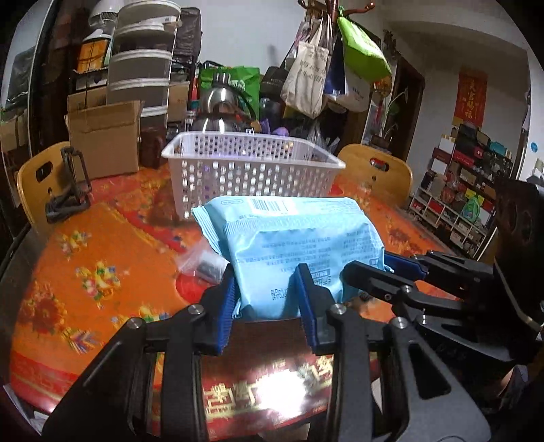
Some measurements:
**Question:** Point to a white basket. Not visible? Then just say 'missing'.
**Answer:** column 252, row 170

